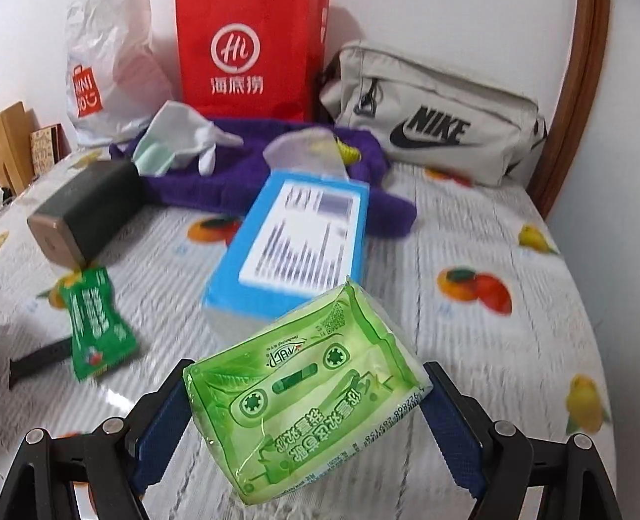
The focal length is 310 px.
The distance from the counter at column 477, row 341 to the spot at column 539, row 316 is 9.7cm.
The distance from the spot at column 297, row 364 to the spot at column 198, row 501 is 12.0cm.
The distance from the spot at column 145, row 55 to the spot at column 49, row 319 is 46.2cm.
The distance from the spot at column 271, row 396 to the spot at column 241, row 161 is 36.6cm.
The camera sees the counter at column 477, row 341 at a depth of 22.0cm.
The depth of the spot at column 271, row 396 is 8.9cm.
From the lens, the spot at column 241, row 161 is about 39.5cm away.
Depth-wise, of the spot at column 49, row 319 and the spot at column 198, row 501, the nearer is the spot at column 198, row 501.
